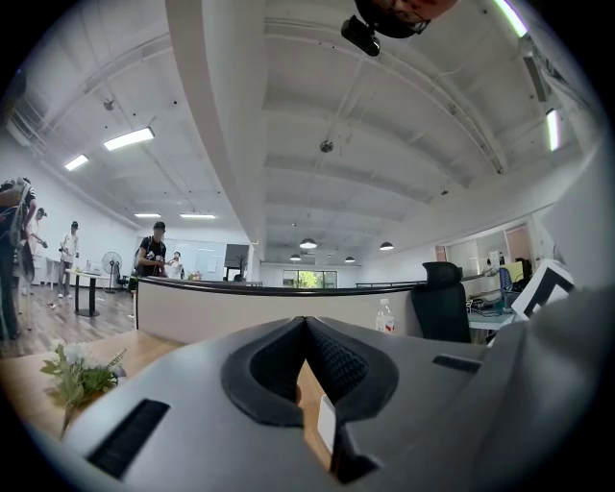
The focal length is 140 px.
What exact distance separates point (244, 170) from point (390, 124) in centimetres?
249.3

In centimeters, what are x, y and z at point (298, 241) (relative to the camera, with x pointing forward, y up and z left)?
(589.4, 22.3, 19.2)

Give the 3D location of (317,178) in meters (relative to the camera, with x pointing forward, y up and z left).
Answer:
(3.185, 1.612, -0.340)

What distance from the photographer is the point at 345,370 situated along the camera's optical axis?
6.0 centimetres

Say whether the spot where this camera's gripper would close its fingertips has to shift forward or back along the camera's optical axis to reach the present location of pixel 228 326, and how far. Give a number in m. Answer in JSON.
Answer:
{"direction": "forward", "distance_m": 0.401}

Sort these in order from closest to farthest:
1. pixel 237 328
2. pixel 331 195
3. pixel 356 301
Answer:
pixel 237 328 < pixel 356 301 < pixel 331 195

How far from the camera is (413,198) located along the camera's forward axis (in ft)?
11.453

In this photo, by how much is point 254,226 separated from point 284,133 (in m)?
1.971

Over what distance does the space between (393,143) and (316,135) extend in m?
1.477

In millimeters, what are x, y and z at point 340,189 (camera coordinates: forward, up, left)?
(3547, 1491, -975)

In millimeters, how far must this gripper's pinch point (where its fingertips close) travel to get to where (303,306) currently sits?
526

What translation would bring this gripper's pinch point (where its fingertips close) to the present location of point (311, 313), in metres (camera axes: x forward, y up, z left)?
(0.484, -0.236, -0.030)

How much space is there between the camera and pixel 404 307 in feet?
2.191

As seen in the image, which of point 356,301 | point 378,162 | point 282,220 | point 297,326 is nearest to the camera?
point 297,326

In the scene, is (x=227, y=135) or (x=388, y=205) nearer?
(x=227, y=135)

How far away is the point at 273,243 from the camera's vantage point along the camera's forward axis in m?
5.825

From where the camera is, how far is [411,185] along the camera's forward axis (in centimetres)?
318.5

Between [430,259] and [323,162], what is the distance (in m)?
4.334

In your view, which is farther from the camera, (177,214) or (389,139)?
(177,214)

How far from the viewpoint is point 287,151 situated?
8.326ft

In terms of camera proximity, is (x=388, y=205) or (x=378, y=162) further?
(x=388, y=205)

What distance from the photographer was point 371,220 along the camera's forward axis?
4.741 metres

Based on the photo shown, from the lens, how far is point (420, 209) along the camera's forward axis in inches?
159.74

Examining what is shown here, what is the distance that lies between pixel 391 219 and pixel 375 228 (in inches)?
30.89

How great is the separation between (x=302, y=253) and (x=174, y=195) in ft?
15.873

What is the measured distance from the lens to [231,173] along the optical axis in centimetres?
136.3

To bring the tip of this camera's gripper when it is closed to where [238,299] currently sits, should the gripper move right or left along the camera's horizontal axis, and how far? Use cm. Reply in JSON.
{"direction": "left", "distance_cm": 27.2}
